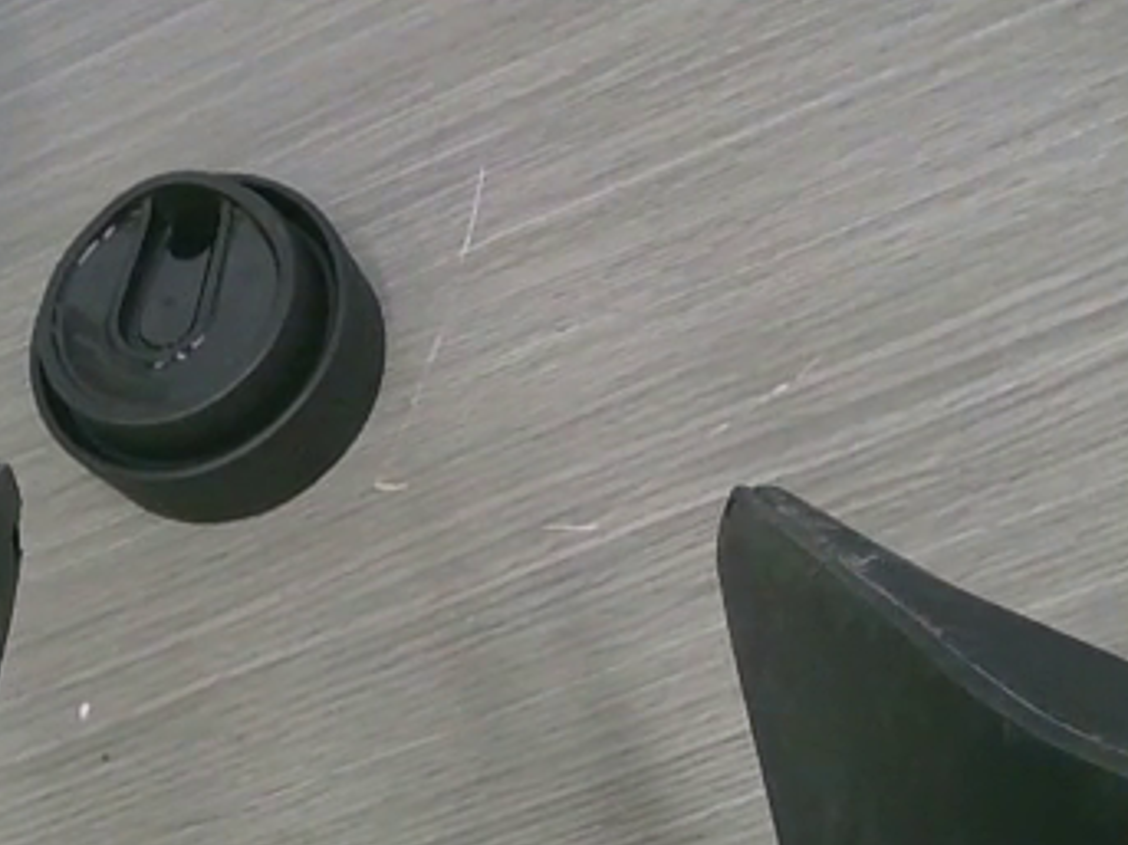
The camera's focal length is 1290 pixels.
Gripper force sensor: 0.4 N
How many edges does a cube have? Twelve edges
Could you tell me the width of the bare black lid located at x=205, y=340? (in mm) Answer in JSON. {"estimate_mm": 85}
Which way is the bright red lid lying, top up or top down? The lid is black, not bright red, and it is lying top up.
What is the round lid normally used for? It is normally used to cover a cup and help keep the drink from spilling.
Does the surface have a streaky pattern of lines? Yes, the surface is covered with streaky lines.
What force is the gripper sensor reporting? 0.4 N
